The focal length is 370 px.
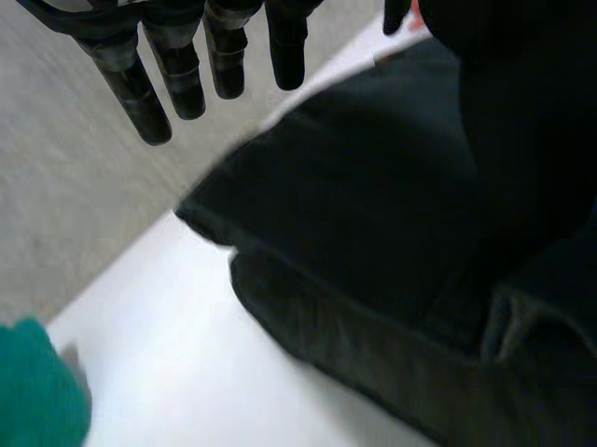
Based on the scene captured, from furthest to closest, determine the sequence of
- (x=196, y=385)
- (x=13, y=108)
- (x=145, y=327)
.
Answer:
(x=13, y=108)
(x=145, y=327)
(x=196, y=385)

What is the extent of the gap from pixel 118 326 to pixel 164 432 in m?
0.193

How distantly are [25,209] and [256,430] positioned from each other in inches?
21.11

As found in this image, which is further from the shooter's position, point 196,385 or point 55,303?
point 55,303

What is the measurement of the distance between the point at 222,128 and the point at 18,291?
413mm

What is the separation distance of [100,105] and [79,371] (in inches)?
15.70

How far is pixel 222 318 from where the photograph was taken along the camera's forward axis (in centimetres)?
27.5

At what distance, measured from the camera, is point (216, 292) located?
0.308m

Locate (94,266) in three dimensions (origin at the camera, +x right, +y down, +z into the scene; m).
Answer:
(-0.334, 0.066, 0.594)

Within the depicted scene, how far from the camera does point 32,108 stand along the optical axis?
1.707 feet

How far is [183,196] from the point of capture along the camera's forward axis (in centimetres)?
64.8

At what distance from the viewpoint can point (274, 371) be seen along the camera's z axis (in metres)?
0.207

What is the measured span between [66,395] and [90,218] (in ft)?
1.180

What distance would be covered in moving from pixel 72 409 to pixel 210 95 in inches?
20.40

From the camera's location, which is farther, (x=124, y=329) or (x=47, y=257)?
(x=47, y=257)

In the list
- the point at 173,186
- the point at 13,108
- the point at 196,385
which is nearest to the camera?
the point at 196,385

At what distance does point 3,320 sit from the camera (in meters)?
0.544

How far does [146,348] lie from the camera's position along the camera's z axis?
1.013 feet

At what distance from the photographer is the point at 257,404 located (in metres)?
0.196

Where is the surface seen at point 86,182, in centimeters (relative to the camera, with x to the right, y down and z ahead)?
(-33.4, -6.9, 57.0)

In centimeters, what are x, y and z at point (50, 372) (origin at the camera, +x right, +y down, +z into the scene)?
(-20.7, 12.2, 30.2)

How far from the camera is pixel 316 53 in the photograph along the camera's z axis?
0.734m

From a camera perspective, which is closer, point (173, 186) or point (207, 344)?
point (207, 344)
